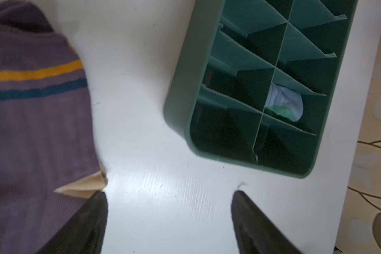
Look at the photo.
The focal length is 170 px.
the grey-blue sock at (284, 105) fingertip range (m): 0.242
